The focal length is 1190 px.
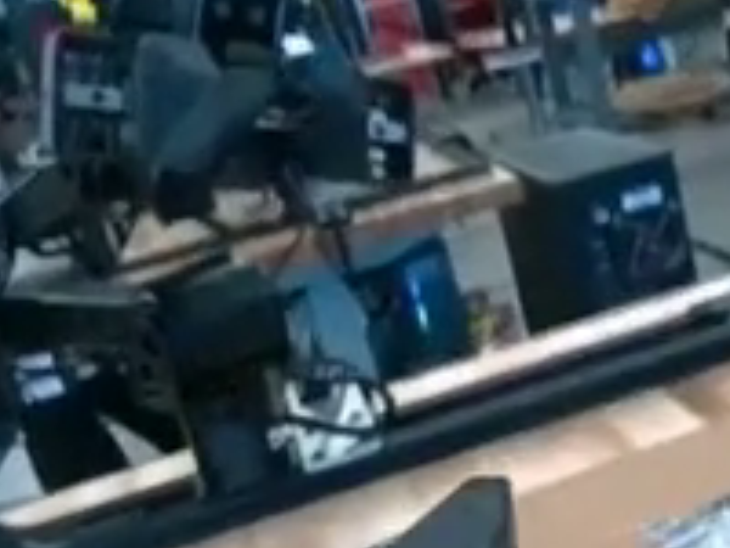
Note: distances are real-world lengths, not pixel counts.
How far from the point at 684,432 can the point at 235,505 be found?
27.7cm

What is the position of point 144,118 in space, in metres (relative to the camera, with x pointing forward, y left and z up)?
(0.576, 0.096, 0.070)

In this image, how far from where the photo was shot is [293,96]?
0.622 meters

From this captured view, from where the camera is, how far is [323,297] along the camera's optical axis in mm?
2261

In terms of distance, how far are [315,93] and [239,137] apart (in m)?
0.069

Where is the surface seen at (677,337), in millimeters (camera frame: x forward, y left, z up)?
(801, -218, -44)

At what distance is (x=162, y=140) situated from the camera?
0.577 meters

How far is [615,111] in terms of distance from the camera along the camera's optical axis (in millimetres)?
4828

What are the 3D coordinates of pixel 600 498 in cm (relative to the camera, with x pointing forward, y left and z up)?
(59.0, -12.0, -11.4)

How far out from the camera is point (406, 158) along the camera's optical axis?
0.649m

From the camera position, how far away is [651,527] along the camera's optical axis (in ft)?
1.746

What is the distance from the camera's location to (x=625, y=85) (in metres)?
4.869

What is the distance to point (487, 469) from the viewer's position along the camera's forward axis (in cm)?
71.9

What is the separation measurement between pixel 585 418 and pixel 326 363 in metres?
0.191

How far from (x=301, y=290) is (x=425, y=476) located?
153.0 centimetres

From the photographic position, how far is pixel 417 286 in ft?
8.295
